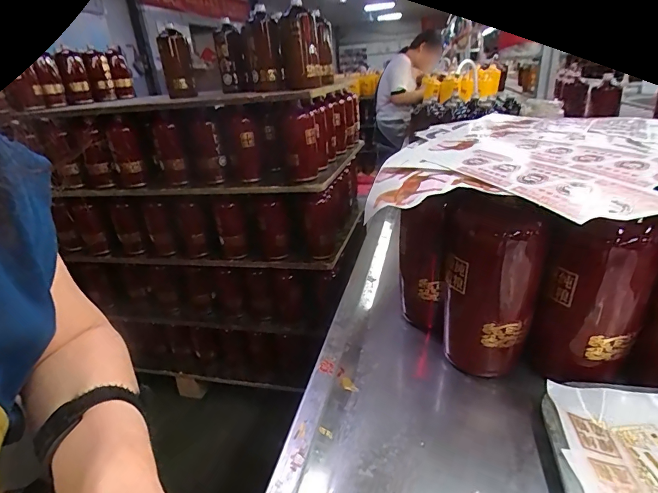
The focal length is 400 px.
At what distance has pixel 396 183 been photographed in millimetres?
381

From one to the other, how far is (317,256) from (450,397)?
2.194ft

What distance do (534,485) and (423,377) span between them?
0.130 meters

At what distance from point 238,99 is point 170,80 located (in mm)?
365

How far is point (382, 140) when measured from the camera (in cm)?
274.8

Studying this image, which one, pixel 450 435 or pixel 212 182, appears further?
pixel 212 182

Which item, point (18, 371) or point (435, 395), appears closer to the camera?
point (18, 371)

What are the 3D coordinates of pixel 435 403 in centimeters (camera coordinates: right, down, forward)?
(9.8, 14.5, 37.2)

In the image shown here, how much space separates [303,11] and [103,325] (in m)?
0.821

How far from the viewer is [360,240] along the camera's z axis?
4.606 feet

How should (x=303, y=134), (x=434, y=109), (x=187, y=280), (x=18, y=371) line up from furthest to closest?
(x=187, y=280)
(x=434, y=109)
(x=303, y=134)
(x=18, y=371)

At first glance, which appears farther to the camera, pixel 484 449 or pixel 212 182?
pixel 212 182

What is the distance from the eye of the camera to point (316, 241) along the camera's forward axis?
1.042 m

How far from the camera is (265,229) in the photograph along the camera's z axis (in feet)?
3.413

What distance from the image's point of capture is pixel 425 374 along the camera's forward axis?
16.09 inches

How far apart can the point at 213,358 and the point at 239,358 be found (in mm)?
89

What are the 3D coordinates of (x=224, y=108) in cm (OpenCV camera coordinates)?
(-25.0, -33.0, 96.6)

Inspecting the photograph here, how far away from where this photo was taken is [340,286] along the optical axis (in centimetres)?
106.8

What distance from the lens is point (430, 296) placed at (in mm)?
452

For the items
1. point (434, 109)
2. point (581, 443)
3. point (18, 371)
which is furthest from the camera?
point (434, 109)

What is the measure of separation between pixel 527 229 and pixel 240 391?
44.17 inches

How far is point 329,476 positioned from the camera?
31.0cm

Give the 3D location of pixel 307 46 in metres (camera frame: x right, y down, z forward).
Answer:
(-0.048, -0.461, 0.930)
